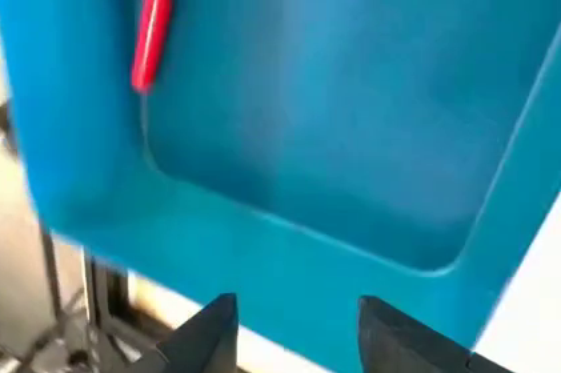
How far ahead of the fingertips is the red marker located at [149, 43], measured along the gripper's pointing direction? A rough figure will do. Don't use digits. One hundred nineteen millimetres.
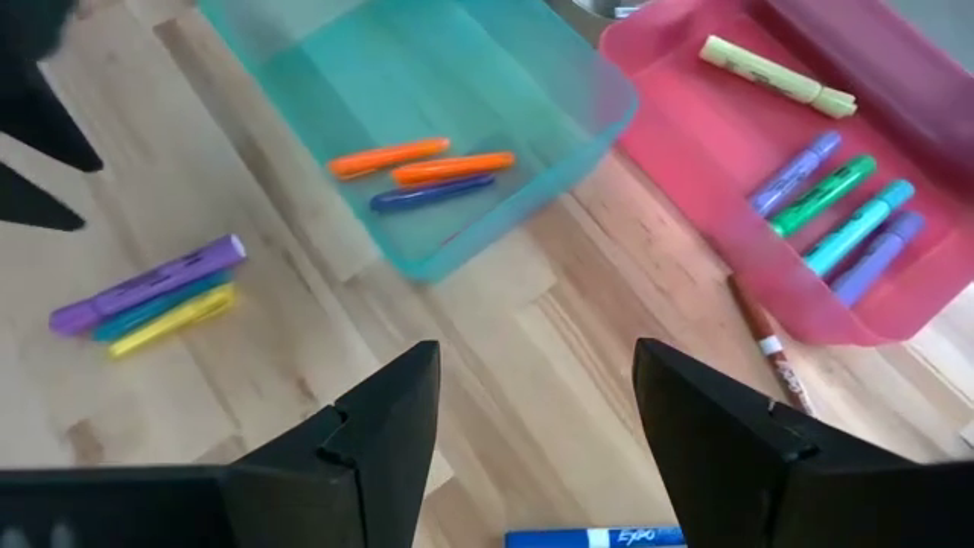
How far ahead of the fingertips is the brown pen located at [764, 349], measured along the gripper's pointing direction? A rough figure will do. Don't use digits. One hundred eighty-four millimetres.
